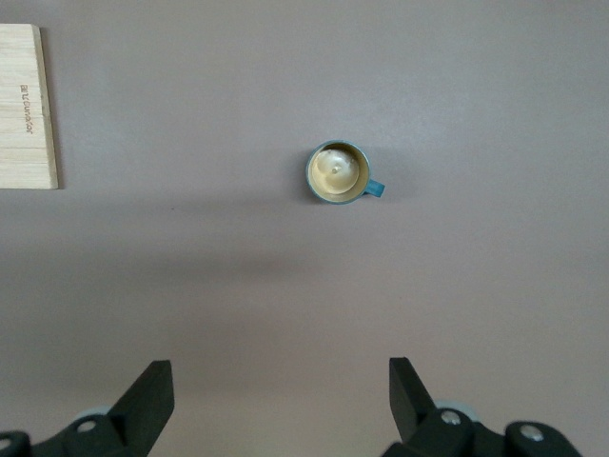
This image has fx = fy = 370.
Input: Given the point at (185,365) and the point at (458,162), return the one closer to the camera.
Output: The point at (458,162).
Input: Given the point at (326,73) and the point at (59,392), return the one closer to the camera.
Output: The point at (326,73).
Input: Estimate how far the point at (185,365) lies from the point at (165,132) in the physical scene.
Output: 39.3 centimetres.
